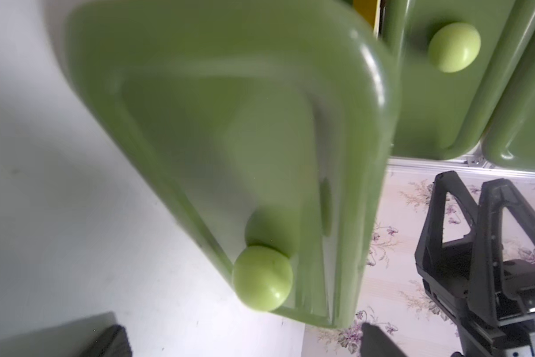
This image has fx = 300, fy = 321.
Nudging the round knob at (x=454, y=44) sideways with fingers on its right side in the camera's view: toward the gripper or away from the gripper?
toward the gripper

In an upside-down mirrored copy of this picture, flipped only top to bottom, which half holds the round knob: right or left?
right

